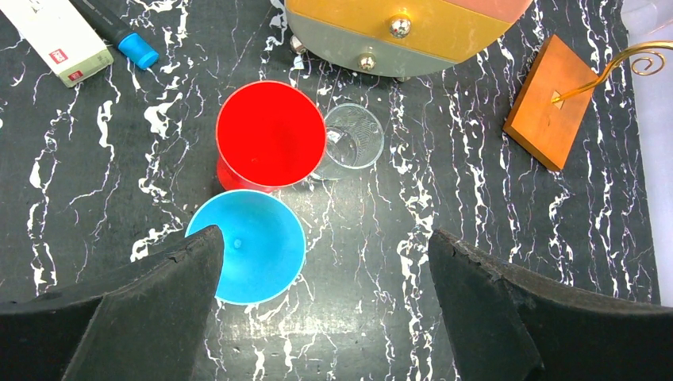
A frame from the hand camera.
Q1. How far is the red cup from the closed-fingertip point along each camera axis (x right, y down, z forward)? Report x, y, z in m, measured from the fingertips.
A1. (-0.052, -0.077, 0.159)

